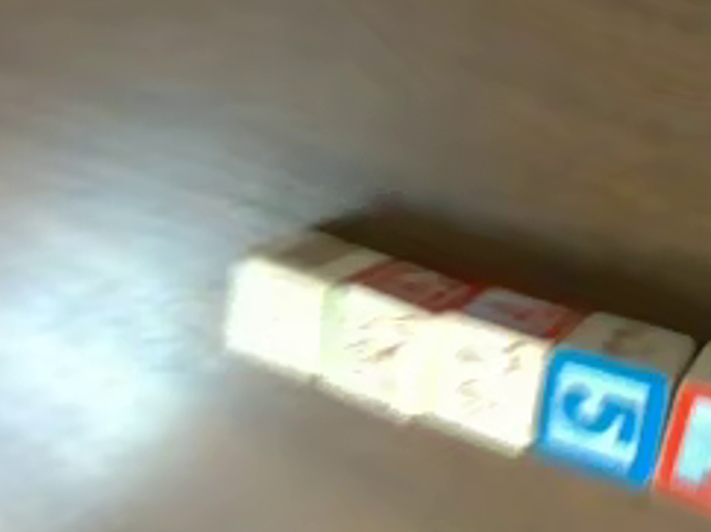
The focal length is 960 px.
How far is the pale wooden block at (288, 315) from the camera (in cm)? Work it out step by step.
True size ~ 4.1 cm
Endpoints: (270, 364), (320, 232)
Size in the image = sqrt((320 - 270)**2 + (364 - 232)**2) = 141 px
Depth = focal length * true size / size in the image = 960 * 4.1 / 141 = 27.9 cm
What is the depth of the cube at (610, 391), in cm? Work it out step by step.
True size ~ 4.0 cm
Endpoints: (585, 469), (634, 321)
Size in the image = sqrt((634 - 585)**2 + (469 - 321)**2) = 156 px
Depth = focal length * true size / size in the image = 960 * 4.0 / 156 = 24.6 cm
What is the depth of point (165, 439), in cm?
33.6
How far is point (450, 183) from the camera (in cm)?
27.0
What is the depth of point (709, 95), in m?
0.236
